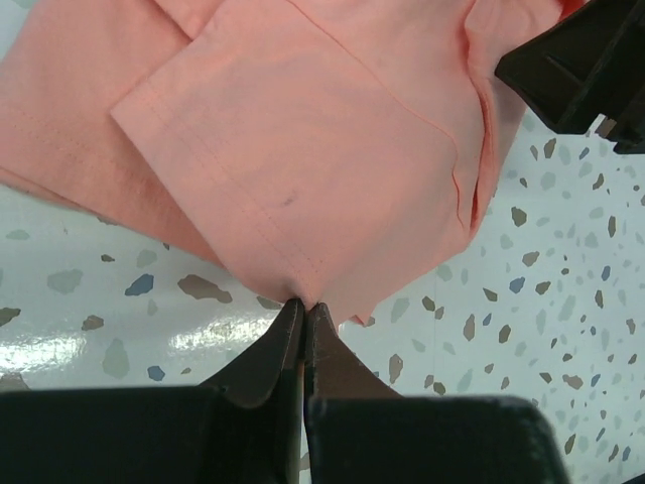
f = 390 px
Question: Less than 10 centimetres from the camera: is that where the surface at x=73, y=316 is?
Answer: no

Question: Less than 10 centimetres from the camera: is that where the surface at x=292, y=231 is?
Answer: no

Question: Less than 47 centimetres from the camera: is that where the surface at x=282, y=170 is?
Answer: yes

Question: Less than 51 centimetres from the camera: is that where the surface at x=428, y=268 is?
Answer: yes

